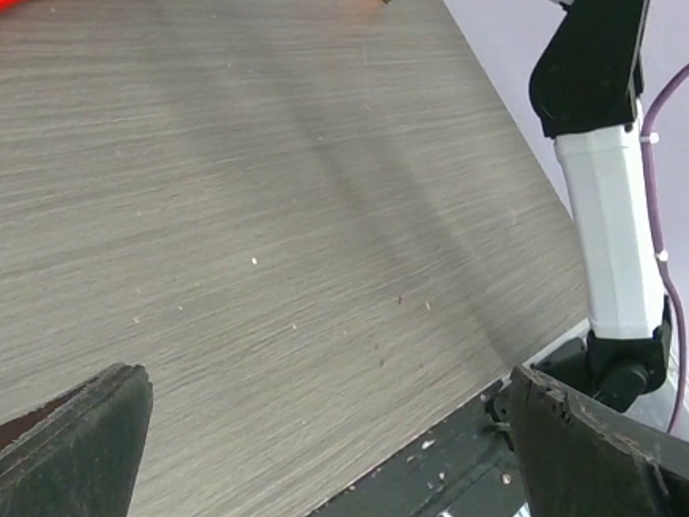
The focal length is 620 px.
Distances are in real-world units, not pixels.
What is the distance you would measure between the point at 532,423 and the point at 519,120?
0.81 m

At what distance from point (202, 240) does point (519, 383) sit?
0.37 metres

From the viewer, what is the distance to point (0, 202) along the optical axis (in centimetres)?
40.1

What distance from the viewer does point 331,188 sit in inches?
23.30

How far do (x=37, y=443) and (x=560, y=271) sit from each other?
2.444 ft

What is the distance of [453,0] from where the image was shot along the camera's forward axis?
0.93m

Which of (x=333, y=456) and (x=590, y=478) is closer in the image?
(x=590, y=478)

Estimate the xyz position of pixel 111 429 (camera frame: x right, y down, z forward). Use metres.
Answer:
(-0.047, 0.034, 0.121)

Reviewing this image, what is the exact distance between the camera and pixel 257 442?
0.43 m

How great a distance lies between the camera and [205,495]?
38.9 centimetres

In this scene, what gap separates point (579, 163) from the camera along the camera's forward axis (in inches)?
18.04

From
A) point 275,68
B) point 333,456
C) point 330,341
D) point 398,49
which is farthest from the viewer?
point 398,49

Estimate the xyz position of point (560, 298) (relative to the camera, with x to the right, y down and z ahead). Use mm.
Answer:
(259, 49, 741)

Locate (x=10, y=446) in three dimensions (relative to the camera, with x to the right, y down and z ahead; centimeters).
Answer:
(-5.0, 2.8, 9.0)

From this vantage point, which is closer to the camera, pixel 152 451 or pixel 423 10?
pixel 152 451

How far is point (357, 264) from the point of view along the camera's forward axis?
1.858 feet

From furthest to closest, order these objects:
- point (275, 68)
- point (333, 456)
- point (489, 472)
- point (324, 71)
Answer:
1. point (324, 71)
2. point (275, 68)
3. point (489, 472)
4. point (333, 456)

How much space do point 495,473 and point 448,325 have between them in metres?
0.14

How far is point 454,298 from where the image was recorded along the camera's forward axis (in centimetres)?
62.5

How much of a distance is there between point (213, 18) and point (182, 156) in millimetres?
177

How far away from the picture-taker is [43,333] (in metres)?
0.38

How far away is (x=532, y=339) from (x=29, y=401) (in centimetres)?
50.2
